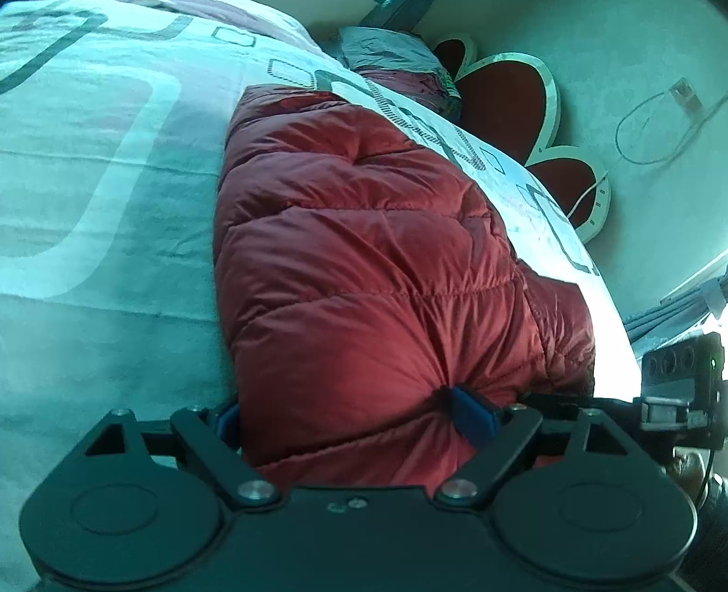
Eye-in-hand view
Query: What is the distance between the camera and the pale patterned cover at <89, 180> (mm)? Return JSON.
Result: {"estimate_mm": 137}
Query: Camera distance of the pillow at <394, 50> (mm)? Return JSON.
Result: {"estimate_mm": 1190}
Query: Tell me how far into the scene the spot at pixel <188, 239> sits, measured from the camera. Answer in mm. Return JSON.
Result: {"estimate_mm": 159}
Query: How far back from the lens is the spot at pixel <386, 283> (mm)? Return JSON.
Result: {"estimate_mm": 131}
Query: Guess how far the spot at pixel <268, 442> is from the lens. Answer in mm. Return JSON.
Result: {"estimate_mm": 106}
Query: In terms of distance to the camera, which is greater: the spot at pixel <502, 81> or the spot at pixel <138, 286>? Return JSON.
Result: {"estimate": "spot at pixel <502, 81>"}
Query: What's the camera depth reading for the spot at pixel <188, 365> (mm)? Return JSON.
Result: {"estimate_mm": 128}
Query: camera to the spot at pixel <182, 402> distance pls
Answer in mm. Return JSON.
Result: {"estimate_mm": 118}
